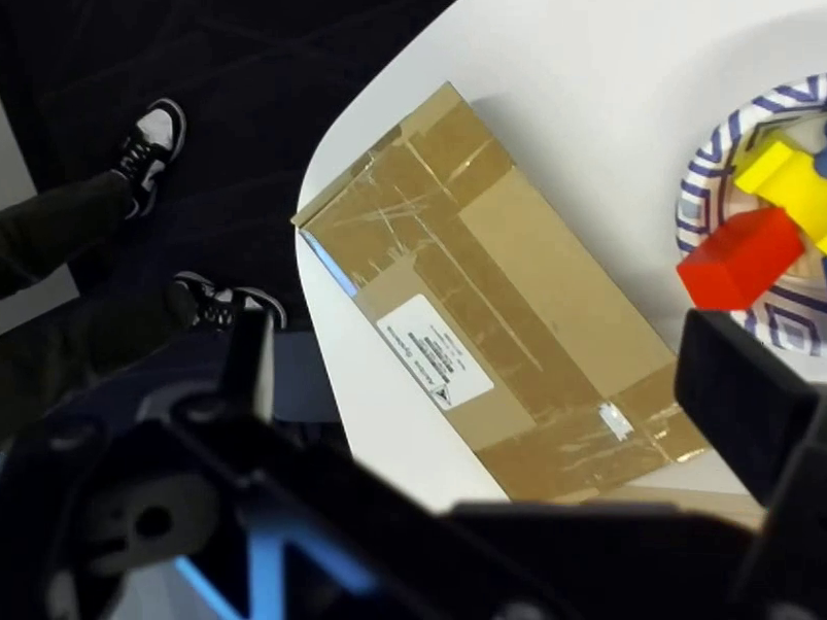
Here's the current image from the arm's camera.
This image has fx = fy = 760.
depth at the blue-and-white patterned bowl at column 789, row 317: 16in
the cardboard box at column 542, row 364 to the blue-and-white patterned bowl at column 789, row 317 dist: 5in
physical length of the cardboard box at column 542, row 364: 10in
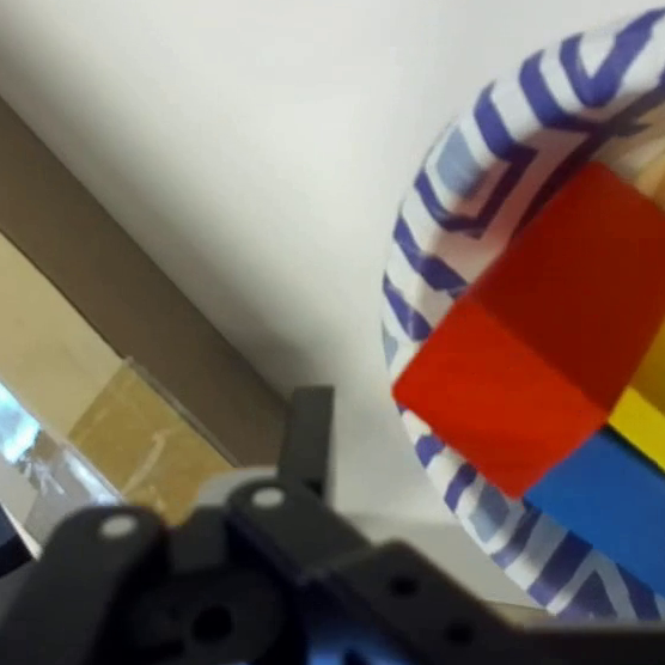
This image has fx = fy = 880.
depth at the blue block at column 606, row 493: 7in
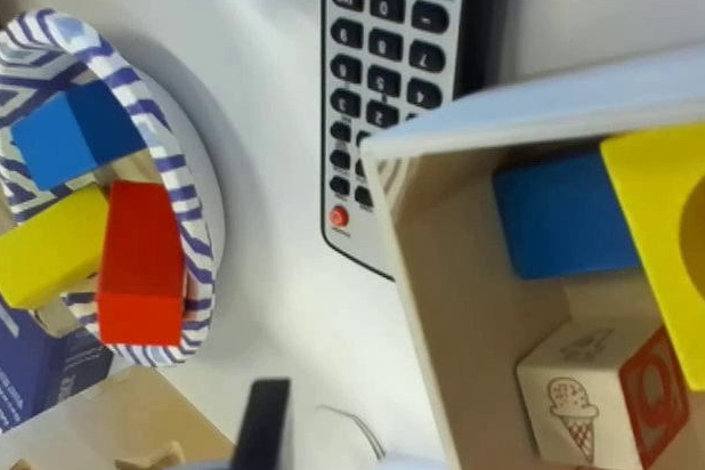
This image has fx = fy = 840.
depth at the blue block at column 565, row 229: 8in
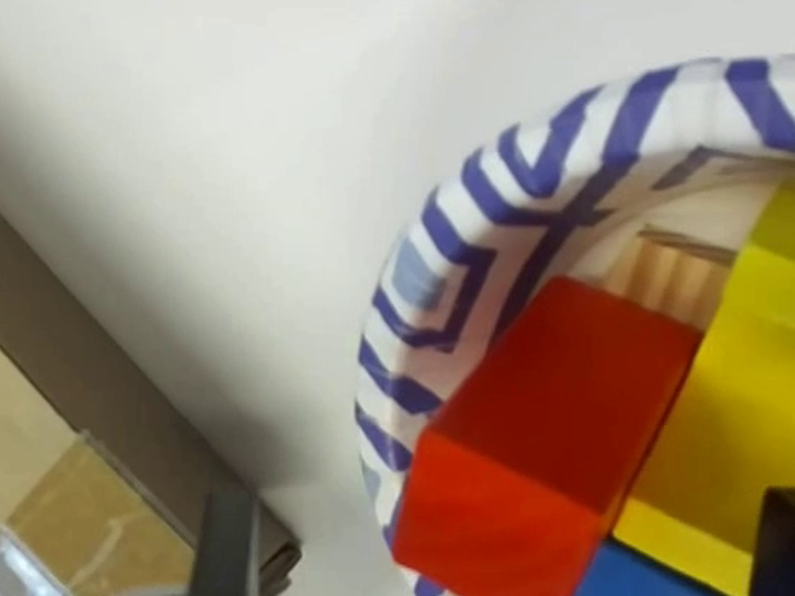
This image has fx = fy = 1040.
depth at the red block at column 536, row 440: 6in
